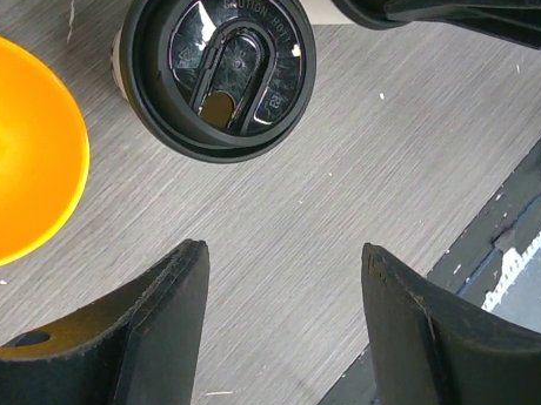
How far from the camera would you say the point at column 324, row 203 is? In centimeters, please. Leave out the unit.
38.5
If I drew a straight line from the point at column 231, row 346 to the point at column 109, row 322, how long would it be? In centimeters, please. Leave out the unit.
30.7
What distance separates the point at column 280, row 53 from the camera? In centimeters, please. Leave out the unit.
20.0
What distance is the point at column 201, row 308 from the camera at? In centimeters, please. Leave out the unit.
14.1
